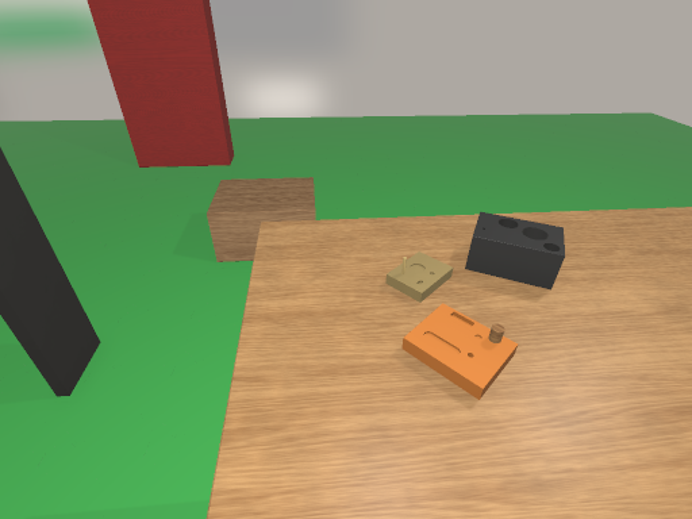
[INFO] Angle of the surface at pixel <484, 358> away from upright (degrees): 90 degrees
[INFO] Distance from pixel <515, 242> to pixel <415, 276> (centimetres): 18.5cm
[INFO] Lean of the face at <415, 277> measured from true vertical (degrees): 87 degrees
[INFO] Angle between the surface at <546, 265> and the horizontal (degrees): 90 degrees
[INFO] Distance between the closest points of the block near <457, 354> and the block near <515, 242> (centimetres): 14.4cm
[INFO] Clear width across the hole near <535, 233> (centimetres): 4.6cm
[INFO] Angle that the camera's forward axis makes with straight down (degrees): 55 degrees
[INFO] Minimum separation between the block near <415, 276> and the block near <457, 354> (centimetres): 3.9cm
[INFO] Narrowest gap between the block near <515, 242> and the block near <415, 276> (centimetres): 4.0cm
